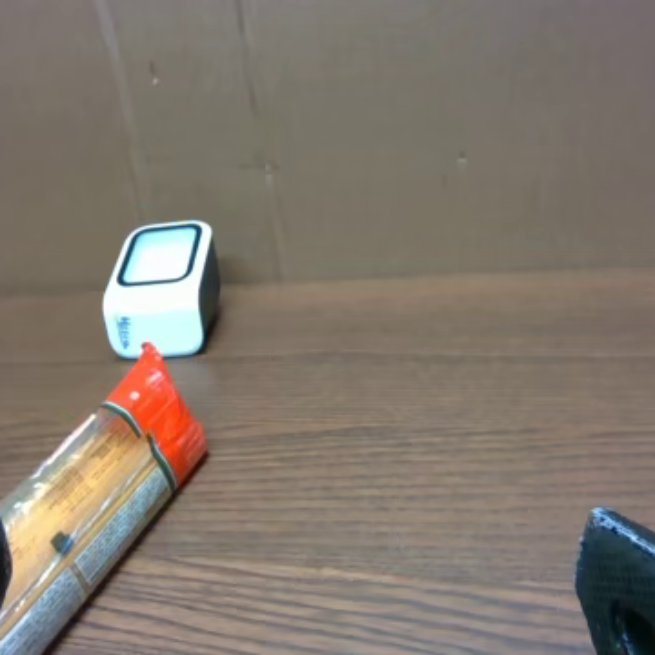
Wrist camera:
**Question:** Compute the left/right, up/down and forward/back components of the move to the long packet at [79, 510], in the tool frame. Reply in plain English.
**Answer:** It's 4.2 inches left, 5.4 inches down and 6.3 inches forward.

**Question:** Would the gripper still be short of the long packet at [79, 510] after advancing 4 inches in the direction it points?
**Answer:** yes

